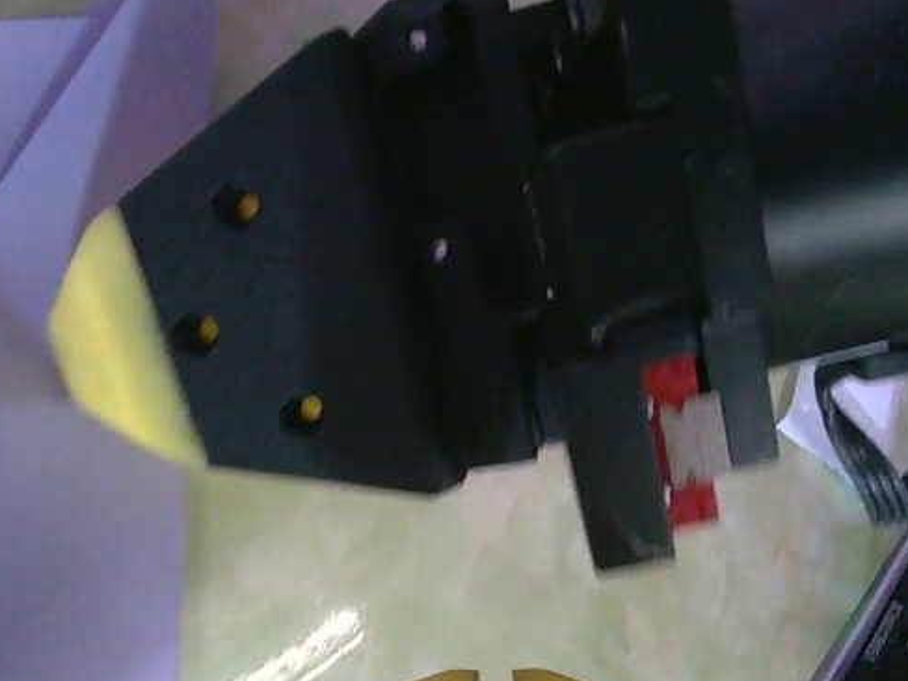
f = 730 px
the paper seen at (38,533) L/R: left
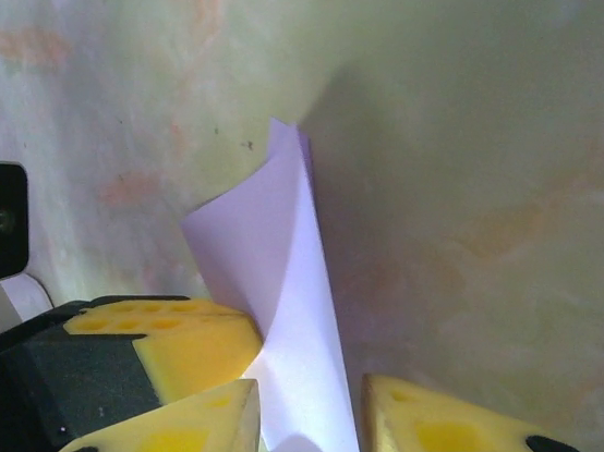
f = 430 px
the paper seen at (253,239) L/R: left
